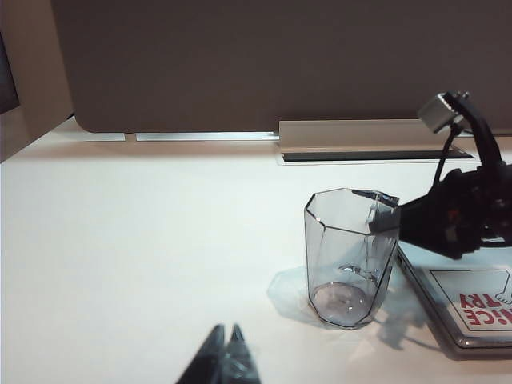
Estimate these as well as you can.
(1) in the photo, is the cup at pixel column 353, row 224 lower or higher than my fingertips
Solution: Higher
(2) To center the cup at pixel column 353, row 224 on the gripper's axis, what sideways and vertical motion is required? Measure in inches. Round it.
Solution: Right by 4 inches, then down by 4 inches
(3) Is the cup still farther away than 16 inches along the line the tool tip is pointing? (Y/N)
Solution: N
